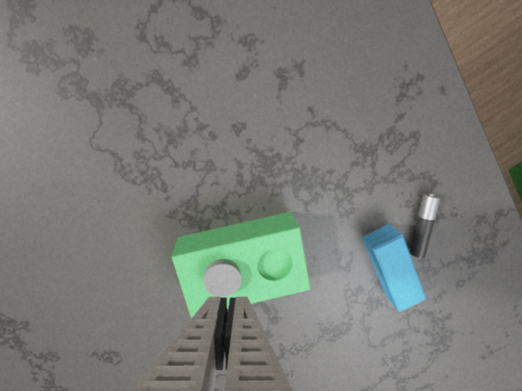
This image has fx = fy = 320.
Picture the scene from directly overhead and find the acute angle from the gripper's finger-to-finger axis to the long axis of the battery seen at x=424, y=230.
86 deg
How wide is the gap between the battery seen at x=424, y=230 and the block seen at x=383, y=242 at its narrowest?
0.5cm
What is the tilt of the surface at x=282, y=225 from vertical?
0 deg
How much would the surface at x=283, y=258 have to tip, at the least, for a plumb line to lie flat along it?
90 deg
